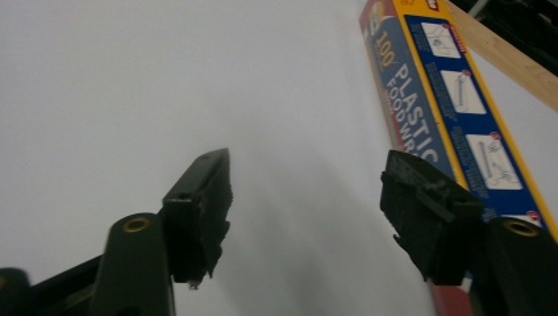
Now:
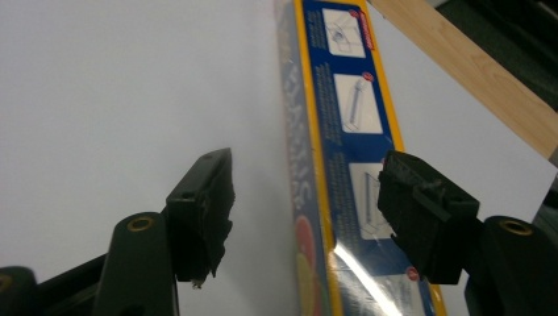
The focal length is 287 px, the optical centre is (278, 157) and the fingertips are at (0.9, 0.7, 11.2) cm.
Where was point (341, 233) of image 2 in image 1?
[472, 182]
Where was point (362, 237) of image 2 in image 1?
[487, 187]
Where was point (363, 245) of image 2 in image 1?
[490, 194]
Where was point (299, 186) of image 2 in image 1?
[419, 155]
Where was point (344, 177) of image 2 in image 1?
[464, 143]
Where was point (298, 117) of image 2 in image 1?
[411, 103]
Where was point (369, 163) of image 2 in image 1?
[481, 135]
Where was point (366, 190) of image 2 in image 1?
[483, 154]
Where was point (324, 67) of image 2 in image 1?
[432, 65]
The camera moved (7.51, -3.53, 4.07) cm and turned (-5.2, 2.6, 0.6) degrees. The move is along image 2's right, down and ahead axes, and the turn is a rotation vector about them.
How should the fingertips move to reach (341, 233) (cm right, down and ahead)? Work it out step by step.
Match in image 1: (472, 182)
Lens distortion: small
Corrected for the turn = (472, 182) rotated by (5.2, -2.6, -0.6) degrees = (453, 154)
Parallax in x = 453 - 341 = 112 px
Pixels from centre = 453 - 278 = 175 px
Depth = (focal length * move right - pixels from centre * move ahead) / parallax = (287 * 7.51 - 175 * 4.07) / 112 = (2155.37 - 712.25) / 112 = 1443.12 / 112 = 12.9 cm
Right of the camera = (x - centre x) * depth / focal length = (341 - 278) * 12.9 / 287 = 2.8 cm
Down from the camera = (y - centre y) * depth / focal length = (233 - 157) * 12.9 / 287 = 3.4 cm
From the fingertips = (right, down, depth) - fingertips = (2.8, 3.4, 12.9) - (0.9, 0.7, 11.2) = (1.9, 2.7, 1.7) cm
Is that point where the fingertips would close? no
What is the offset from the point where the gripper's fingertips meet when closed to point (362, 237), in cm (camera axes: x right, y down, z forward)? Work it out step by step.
Match in image 1: (487, 187)
Lens distortion: small
Corrected for the turn = (487, 187) rotated by (5.2, -2.6, -0.6) degrees = (467, 158)
Parallax in x = 467 - 362 = 105 px
Pixels from centre = 467 - 278 = 189 px
Depth = (focal length * move right - pixels from centre * move ahead) / parallax = (287 * 7.51 - 189 * 4.07) / 105 = (2155.37 - 769.23) / 105 = 1386.14 / 105 = 13.2 cm
Right of the camera = (x - centre x) * depth / focal length = (362 - 278) * 13.2 / 287 = 3.9 cm
Down from the camera = (y - centre y) * depth / focal length = (237 - 157) * 13.2 / 287 = 3.7 cm
From the fingertips = (right, down, depth) - fingertips = (3.9, 3.7, 13.2) - (0.9, 0.7, 11.2) = (3.0, 3.0, 2.0) cm
Is that point where the fingertips would close? no
